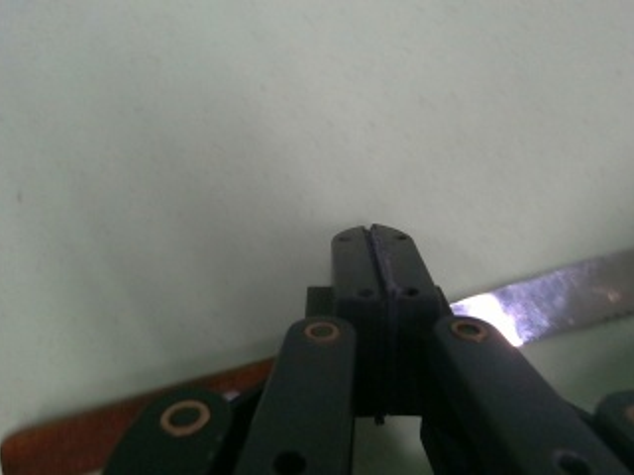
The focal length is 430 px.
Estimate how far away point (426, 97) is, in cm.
11.3
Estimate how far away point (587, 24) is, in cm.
10.9
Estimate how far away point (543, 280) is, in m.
0.11
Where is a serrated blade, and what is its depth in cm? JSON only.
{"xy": [591, 284], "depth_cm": 10.7}
